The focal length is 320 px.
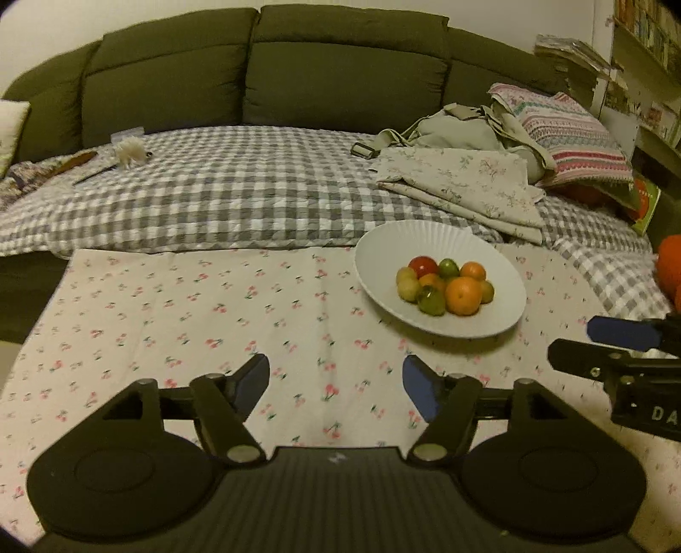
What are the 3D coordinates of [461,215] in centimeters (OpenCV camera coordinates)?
(19.4, -10.9, 45.7)

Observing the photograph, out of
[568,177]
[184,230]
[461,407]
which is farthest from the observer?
[568,177]

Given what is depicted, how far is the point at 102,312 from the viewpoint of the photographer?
30.5 centimetres

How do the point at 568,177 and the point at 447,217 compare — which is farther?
the point at 568,177

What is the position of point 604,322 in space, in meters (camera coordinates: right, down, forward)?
(0.186, 0.025, 0.160)

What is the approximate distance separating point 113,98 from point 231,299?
0.88 m

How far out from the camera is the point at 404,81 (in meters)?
0.73

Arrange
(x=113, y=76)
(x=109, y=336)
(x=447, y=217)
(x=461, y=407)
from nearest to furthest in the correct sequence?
(x=461, y=407) < (x=109, y=336) < (x=447, y=217) < (x=113, y=76)

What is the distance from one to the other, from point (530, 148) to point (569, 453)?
0.67 m

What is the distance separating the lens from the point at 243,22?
0.68 meters

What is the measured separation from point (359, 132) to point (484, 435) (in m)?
0.78

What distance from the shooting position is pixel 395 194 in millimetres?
462

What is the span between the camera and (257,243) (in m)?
0.40

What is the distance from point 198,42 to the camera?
65.6cm

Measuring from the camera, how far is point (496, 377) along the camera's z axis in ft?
0.92

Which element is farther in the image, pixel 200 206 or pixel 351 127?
pixel 351 127

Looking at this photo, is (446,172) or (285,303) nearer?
(285,303)

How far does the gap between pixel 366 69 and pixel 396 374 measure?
802 mm

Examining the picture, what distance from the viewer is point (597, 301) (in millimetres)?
339

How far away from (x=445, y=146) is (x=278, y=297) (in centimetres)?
51.8

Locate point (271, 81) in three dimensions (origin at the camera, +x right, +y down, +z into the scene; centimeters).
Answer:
(-17.9, -56.3, 73.0)

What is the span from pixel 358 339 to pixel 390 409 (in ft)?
0.27

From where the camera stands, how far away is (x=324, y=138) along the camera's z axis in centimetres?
71.1
